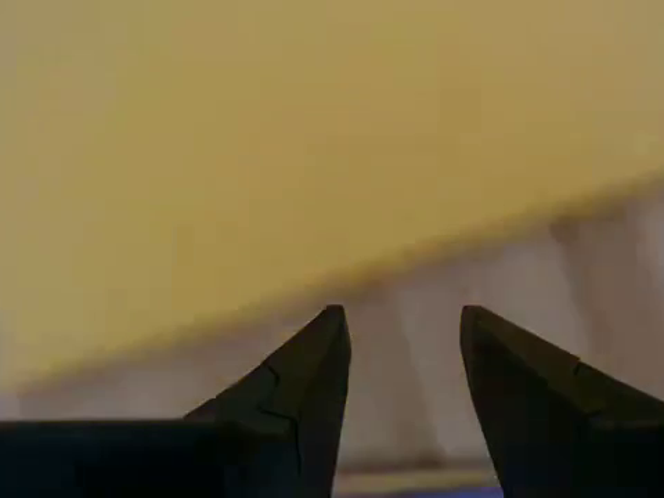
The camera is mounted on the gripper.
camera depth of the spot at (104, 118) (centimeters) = 15.7
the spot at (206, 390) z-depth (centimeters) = 14.9
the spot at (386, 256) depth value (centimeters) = 14.7
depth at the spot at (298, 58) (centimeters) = 15.2
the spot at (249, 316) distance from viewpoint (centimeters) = 15.0
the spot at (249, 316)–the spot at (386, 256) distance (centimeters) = 4.9
